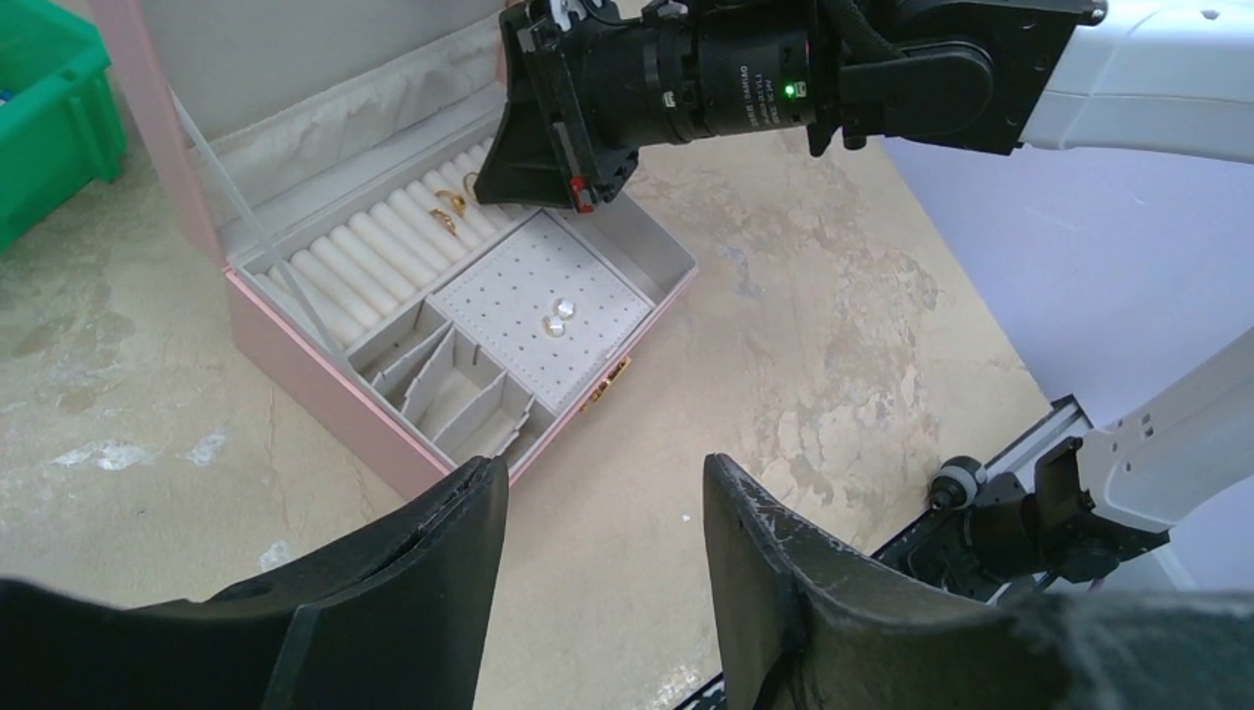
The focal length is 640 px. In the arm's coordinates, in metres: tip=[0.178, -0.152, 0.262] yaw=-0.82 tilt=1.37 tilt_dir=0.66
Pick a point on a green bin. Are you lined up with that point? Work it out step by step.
Green bin: at (62, 139)
Going straight down, the gripper lands at: (418, 613)
Offset right in the picture ~ -0.219 m
Offset up in the picture ~ 0.203 m
Picture right, in the arm's axes = (cos(yaw), sin(yaw)) = (cos(-0.82), sin(-0.82)) = (0.682, -0.731)
Picture up, in the arm's axes = (-sin(yaw), cos(yaw)) = (0.731, 0.682)
Move = offset right * picture right + offset up * picture up = -0.219 * (0.682, -0.731) + 0.203 * (0.731, 0.682) = (-0.001, 0.299) m
Target = tip + move = (0.178, -0.152) + (-0.001, 0.299) = (0.177, 0.147) m
Distance to move = sqrt((-0.001)**2 + 0.299**2) = 0.299 m
Lined up (within 0.02 m)? 0.299 >= 0.02, so no
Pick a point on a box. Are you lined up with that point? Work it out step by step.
Box: at (342, 95)
Going straight down, the gripper lands at: (418, 613)
Offset right in the picture ~ -0.097 m
Offset up in the picture ~ 0.222 m
Picture right, in the arm's axes = (cos(yaw), sin(yaw)) = (cos(-0.82), sin(-0.82)) = (0.682, -0.731)
Picture up, in the arm's axes = (-sin(yaw), cos(yaw)) = (0.731, 0.682)
Move = offset right * picture right + offset up * picture up = -0.097 * (0.682, -0.731) + 0.222 * (0.731, 0.682) = (0.096, 0.222) m
Target = tip + move = (0.178, -0.152) + (0.096, 0.222) = (0.274, 0.070) m
Distance to move = sqrt(0.096**2 + 0.222**2) = 0.242 m
Lined up (within 0.02 m)? 0.242 >= 0.02, so no
